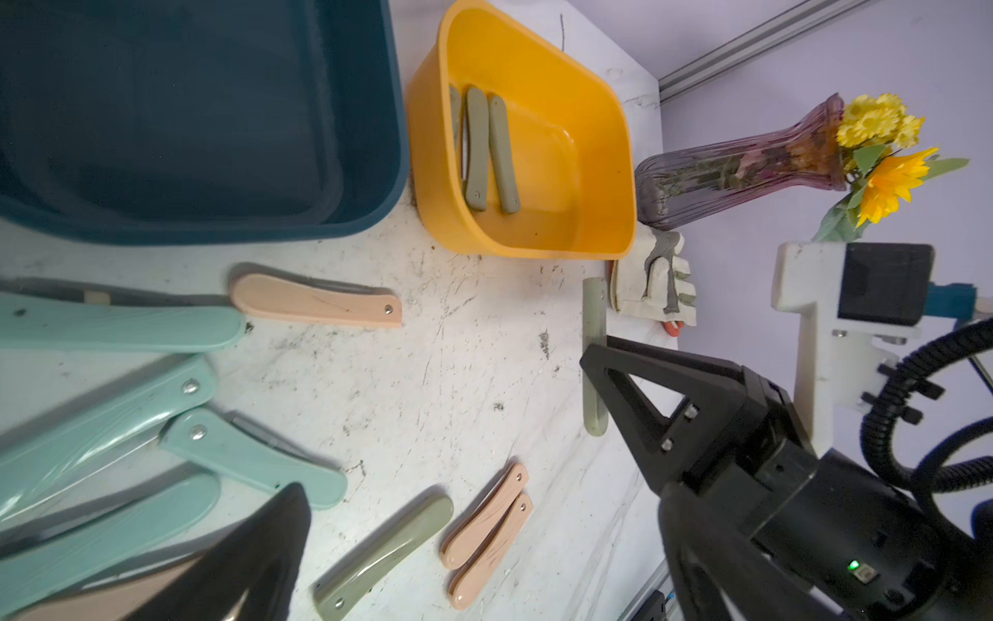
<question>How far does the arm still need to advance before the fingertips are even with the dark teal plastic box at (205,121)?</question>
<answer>Approx. 14.3cm</answer>
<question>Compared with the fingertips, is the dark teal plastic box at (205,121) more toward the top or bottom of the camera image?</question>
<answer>Top</answer>
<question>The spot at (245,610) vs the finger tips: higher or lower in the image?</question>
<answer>Lower</answer>
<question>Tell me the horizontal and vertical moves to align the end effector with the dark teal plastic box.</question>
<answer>Left: 15.0cm, up: 8.6cm</answer>
